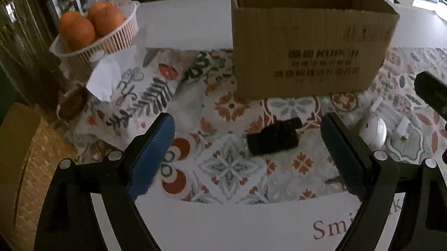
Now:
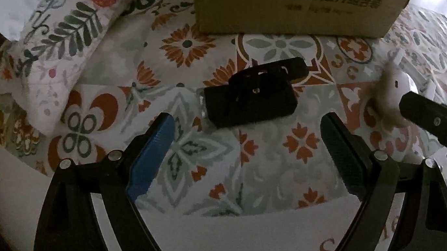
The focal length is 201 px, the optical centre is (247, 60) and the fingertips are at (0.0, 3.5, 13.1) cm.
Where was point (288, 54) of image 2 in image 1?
[296, 110]
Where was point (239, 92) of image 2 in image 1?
[265, 136]
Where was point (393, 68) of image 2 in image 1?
[370, 113]
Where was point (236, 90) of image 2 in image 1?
[264, 135]
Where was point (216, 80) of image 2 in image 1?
[252, 129]
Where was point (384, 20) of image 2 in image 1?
[364, 78]
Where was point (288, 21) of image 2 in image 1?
[296, 89]
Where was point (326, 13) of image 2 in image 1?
[320, 81]
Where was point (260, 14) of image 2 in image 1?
[278, 87]
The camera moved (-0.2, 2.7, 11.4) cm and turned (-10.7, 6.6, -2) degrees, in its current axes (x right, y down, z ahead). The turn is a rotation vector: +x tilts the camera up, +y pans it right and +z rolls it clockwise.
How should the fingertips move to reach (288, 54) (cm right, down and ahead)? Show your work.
In image 1: (296, 110)
Lens distortion: too large to triangulate
Estimated depth ≈ 18.9 cm
Right of the camera = (x − centre x) × depth / focal length = (288 − 247) × 18.9 / 201 = 3.9 cm
Down from the camera = (y − centre y) × depth / focal length = (54 − 60) × 18.9 / 201 = -0.6 cm
Offset = (right, down, depth) − fingertips = (3.9, -0.6, 18.9) − (0.0, 3.5, 13.1) = (3.9, -4.1, 5.8) cm
Would closing now pinch that exact spot? no
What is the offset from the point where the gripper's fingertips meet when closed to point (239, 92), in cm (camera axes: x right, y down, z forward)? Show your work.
In image 1: (265, 136)
Lens distortion: small
Without the rotation = (265, 136) rotated by (10.7, -6.6, 2) degrees = (240, 95)
Disparity in y = 95 − 92 = 3 px, too small to triangulate
Estimated depth ≈ 12.9 cm
Right of the camera = (x − centre x) × depth / focal length = (239 − 247) × 12.9 / 201 = -0.5 cm
Down from the camera = (y − centre y) × depth / focal length = (92 − 60) × 12.9 / 201 = 2.1 cm
Offset = (right, down, depth) − fingertips = (-0.5, 2.1, 12.9) − (0.0, 3.5, 13.1) = (-0.5, -1.4, -0.2) cm
Would closing now pinch that exact spot? maybe
